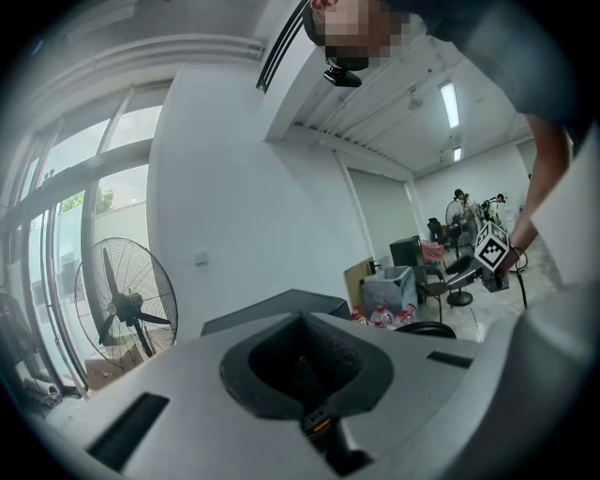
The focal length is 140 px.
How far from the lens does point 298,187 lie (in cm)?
152.0

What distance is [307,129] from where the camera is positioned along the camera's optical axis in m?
1.666

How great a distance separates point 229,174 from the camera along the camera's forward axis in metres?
1.175

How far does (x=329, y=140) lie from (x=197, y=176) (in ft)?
6.041

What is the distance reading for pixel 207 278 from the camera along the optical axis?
0.967 metres

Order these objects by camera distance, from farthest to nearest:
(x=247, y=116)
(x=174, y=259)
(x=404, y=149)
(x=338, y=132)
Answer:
(x=404, y=149) > (x=338, y=132) > (x=247, y=116) > (x=174, y=259)

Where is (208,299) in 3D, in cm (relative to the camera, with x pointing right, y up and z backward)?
(-68.4, -45.2, -93.9)

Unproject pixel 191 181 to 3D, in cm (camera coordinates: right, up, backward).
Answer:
(-91.6, 51.6, -100.5)

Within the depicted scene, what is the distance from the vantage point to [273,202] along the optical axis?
1345 mm

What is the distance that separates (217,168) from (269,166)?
534mm

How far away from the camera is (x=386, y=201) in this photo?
276.7 cm

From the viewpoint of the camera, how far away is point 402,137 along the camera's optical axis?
2018mm

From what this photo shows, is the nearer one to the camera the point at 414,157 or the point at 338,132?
the point at 338,132

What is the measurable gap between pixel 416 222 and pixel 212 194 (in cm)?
524.2

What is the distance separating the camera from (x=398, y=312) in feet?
3.465

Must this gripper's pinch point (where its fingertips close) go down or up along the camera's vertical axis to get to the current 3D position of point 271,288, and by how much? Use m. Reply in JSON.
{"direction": "down", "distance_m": 0.361}

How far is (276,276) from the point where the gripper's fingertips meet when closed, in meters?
1.170

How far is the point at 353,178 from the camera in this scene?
2.287m

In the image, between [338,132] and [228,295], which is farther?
[338,132]

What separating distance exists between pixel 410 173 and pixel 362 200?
3073 mm

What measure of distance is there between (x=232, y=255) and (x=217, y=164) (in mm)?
869

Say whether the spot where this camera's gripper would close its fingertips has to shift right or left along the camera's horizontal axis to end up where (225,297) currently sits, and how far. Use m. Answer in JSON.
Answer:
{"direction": "left", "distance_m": 0.576}

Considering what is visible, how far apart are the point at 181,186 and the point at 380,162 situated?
11.141ft

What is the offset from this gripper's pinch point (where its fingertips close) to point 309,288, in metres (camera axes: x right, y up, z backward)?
(0.113, -0.420, -1.256)

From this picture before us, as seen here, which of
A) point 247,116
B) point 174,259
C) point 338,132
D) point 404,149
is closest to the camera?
point 174,259

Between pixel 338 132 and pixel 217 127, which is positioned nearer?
pixel 217 127

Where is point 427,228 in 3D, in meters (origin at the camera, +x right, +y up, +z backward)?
(4.024, 0.391, -3.462)
